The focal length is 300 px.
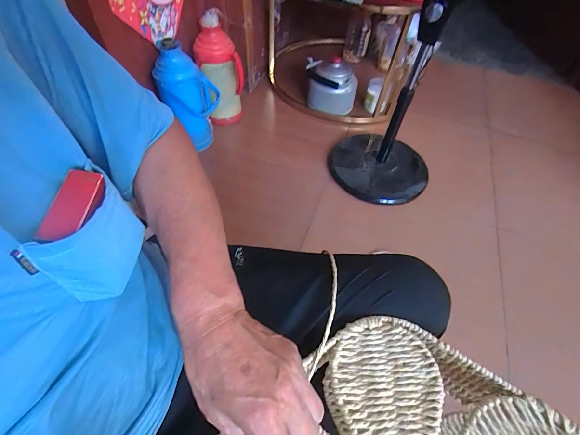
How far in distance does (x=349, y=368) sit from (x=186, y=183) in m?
0.261

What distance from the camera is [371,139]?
125.9cm

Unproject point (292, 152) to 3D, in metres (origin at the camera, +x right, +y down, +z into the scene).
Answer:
(0.008, -0.252, 1.168)

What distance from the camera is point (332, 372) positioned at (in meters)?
0.311

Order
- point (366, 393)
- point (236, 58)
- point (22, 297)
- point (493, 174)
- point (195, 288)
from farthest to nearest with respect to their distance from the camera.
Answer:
point (493, 174) → point (236, 58) → point (366, 393) → point (195, 288) → point (22, 297)

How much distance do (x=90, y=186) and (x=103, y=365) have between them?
0.155 meters

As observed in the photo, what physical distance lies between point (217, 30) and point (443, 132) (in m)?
1.055

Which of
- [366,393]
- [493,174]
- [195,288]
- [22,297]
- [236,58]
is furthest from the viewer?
[493,174]

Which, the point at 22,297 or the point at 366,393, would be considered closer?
the point at 22,297

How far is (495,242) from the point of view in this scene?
996 millimetres

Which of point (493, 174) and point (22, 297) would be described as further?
point (493, 174)

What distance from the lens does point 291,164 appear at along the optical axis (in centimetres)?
112.0

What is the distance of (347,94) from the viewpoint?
1.239 m

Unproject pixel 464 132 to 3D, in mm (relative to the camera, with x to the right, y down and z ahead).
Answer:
(789, -384, 1357)

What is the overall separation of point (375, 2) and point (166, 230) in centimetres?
107.2

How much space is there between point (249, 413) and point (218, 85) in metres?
1.126

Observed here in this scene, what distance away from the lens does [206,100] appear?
102.9 centimetres

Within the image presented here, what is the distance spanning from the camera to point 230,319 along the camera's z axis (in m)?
0.261

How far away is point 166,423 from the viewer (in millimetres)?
309

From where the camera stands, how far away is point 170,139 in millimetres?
338

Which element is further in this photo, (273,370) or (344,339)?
(344,339)

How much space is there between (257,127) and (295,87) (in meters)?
0.269

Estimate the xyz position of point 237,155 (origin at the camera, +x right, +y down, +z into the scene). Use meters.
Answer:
(-0.201, -0.237, 1.142)
